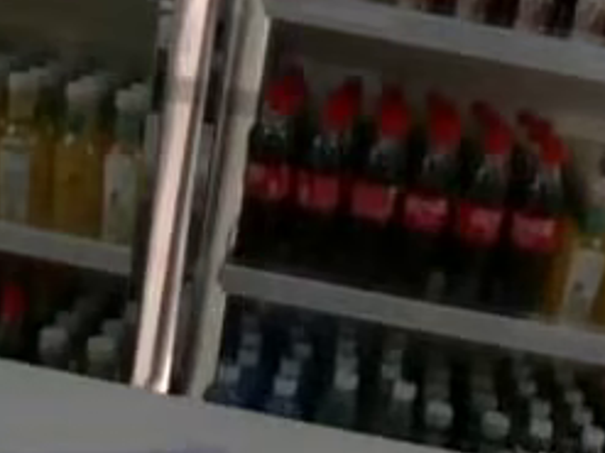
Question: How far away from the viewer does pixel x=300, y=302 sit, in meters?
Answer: About 1.067 m

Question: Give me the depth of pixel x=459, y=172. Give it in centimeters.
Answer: About 106.3 cm

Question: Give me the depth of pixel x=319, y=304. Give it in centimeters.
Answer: About 106.6 cm

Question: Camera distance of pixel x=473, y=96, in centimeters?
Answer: About 134.2 cm

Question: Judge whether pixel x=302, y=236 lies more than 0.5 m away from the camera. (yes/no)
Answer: Yes

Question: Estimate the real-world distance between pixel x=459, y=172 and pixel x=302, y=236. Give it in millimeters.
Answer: About 220 mm

